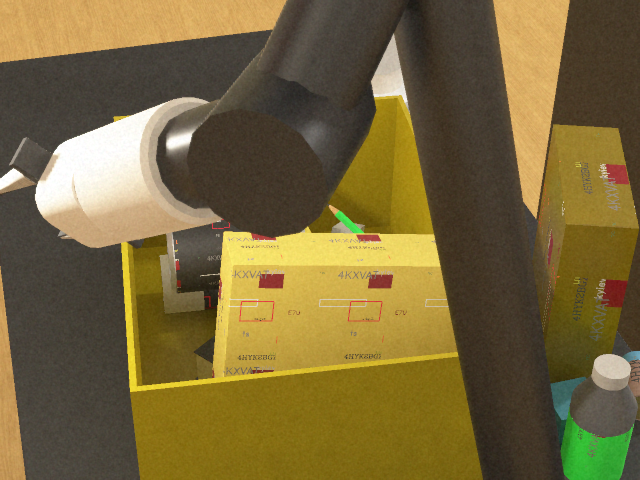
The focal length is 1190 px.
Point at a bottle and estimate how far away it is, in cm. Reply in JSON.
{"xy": [599, 422], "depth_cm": 98.1}
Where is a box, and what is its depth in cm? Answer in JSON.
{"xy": [583, 247], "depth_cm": 101.3}
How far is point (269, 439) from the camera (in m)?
0.952
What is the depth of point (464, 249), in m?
0.606
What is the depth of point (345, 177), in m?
1.296
